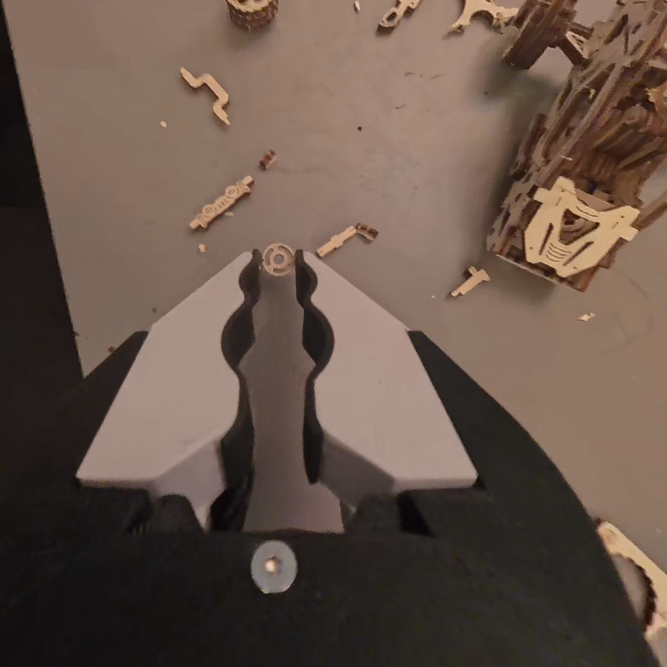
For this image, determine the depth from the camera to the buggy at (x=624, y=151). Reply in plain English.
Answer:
Somewhere near 0.147 meters.
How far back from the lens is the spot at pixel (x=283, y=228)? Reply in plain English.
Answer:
Its depth is about 0.161 meters.
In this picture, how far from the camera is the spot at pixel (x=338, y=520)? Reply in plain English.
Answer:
It's roughly 0.166 meters from the lens.
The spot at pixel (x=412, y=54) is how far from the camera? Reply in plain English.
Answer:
The spot at pixel (x=412, y=54) sits about 0.167 meters away.
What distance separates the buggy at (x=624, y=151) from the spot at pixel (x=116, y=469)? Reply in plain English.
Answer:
Around 0.181 meters.
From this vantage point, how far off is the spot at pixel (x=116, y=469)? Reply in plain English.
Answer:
0.063 meters from the camera.
